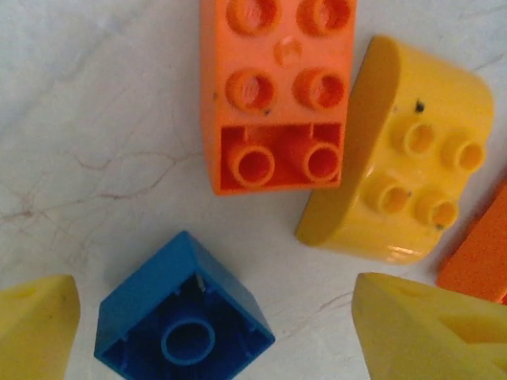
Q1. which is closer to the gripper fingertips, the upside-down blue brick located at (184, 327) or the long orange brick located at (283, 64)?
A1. the upside-down blue brick

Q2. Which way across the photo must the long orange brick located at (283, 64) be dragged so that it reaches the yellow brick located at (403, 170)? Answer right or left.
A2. right

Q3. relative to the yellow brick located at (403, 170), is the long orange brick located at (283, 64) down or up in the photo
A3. up

